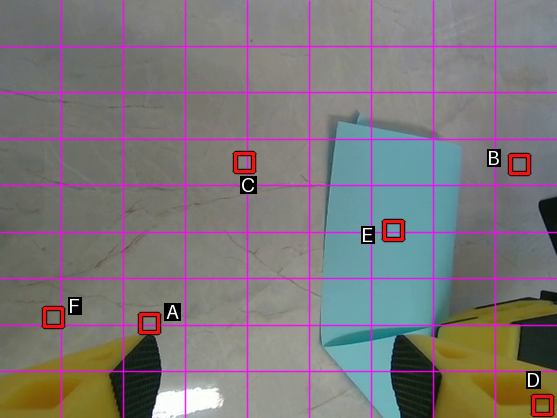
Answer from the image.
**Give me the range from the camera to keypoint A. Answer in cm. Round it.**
roughly 12 centimetres

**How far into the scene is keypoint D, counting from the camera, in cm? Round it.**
roughly 6 centimetres

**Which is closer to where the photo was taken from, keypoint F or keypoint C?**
keypoint F

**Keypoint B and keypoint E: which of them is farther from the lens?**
keypoint B

